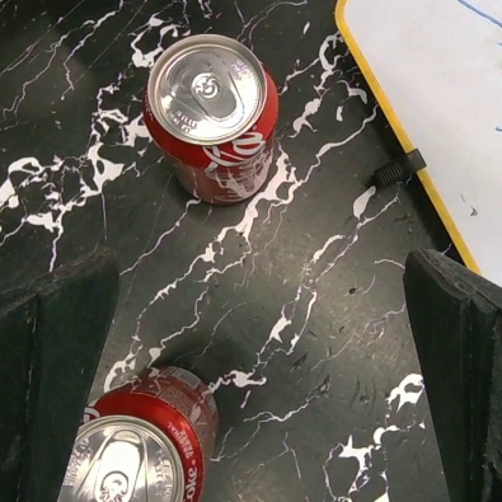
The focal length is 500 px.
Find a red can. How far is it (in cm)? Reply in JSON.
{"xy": [210, 102], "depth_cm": 22.5}
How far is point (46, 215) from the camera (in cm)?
32.3
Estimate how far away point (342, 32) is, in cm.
33.3
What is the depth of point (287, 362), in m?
0.316
